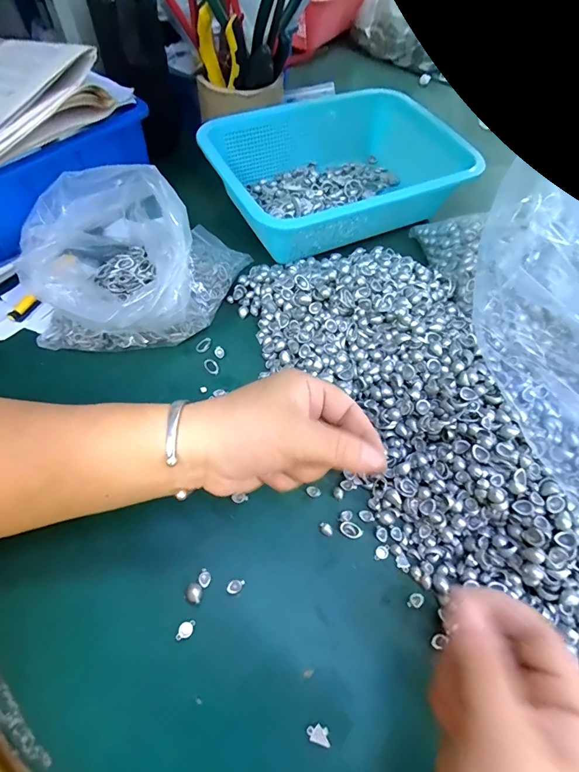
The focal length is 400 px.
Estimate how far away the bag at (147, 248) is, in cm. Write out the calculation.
Edge pixels: (17, 260), (252, 260)
Physical size ≈ 20.3 cm
Apparent size = 252 − 17 = 235 px
Depth = focal length × physical size / apparent size = 400 × 20.3 / 235 = 34.6 cm
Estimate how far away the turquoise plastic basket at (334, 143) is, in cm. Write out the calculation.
Edge pixels: (229, 199), (458, 133)
Physical size ≈ 26.5 cm
Apparent size = √((458 − 229)² + (199 − 133)²) = 238 px
Depth = focal length × physical size / apparent size = 400 × 26.5 / 238 = 44.5 cm
